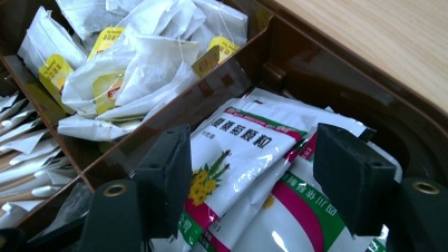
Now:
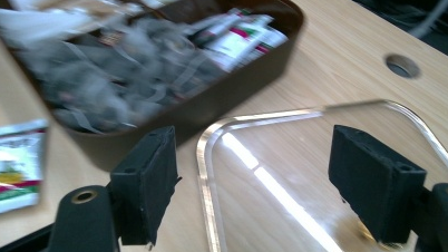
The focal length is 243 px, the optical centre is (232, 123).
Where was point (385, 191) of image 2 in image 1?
on the gripper
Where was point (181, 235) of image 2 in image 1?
out of view
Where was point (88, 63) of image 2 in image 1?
out of view
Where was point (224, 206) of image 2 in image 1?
out of view
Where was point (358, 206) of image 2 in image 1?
on the gripper
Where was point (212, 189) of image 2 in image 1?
out of view
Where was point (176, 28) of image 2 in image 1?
out of view
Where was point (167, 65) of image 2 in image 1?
out of view
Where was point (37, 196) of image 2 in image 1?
out of view
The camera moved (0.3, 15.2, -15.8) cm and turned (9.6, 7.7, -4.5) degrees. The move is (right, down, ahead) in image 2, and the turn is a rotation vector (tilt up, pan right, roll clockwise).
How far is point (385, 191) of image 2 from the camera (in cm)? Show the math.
Same point in image 1: it moves with the camera, so can't triangulate
Depth by eye ≈ 6.9 cm
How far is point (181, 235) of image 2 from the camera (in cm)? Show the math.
Same point in image 1: out of view, so can't triangulate
Depth by eye ≈ 18.2 cm
